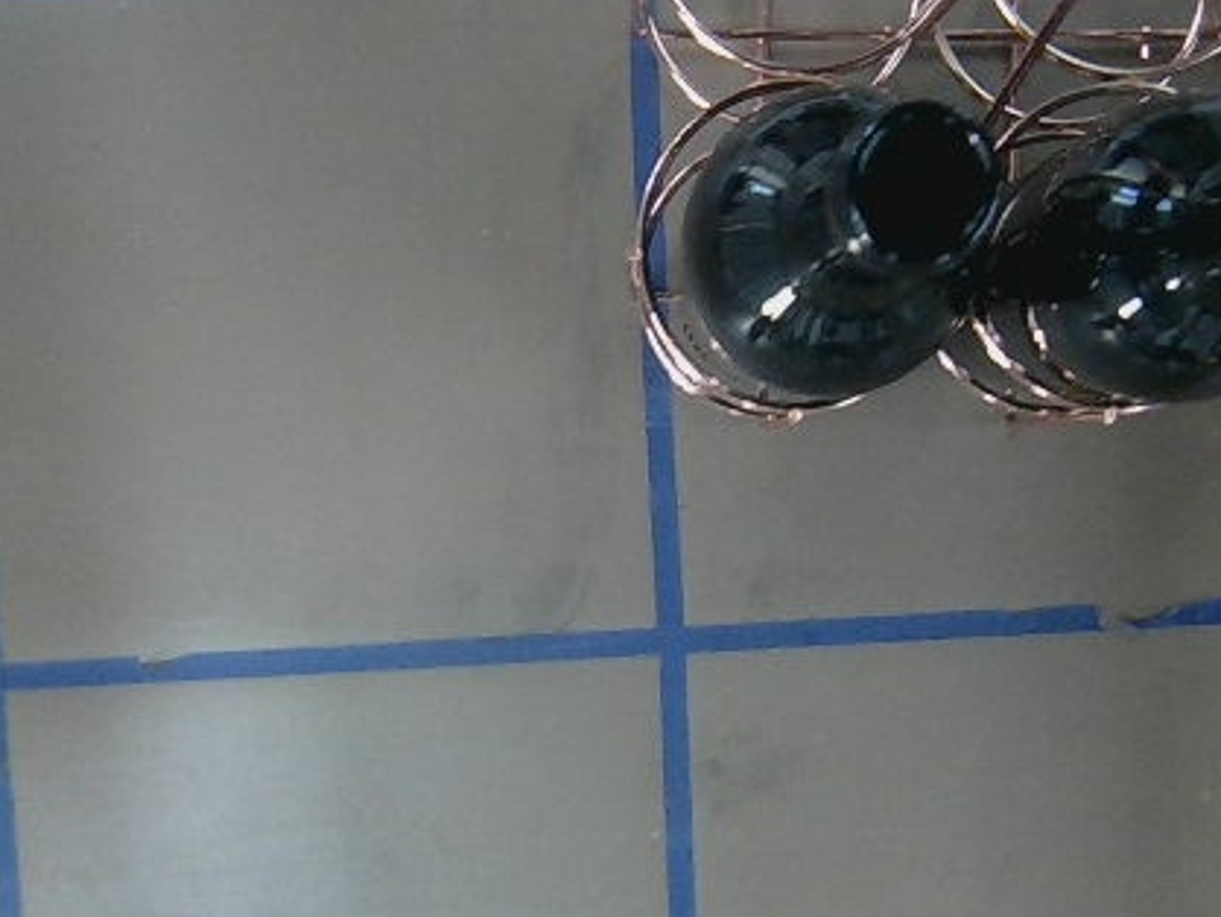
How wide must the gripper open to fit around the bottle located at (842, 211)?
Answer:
6.8 cm
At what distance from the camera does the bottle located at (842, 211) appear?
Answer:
22.5 cm
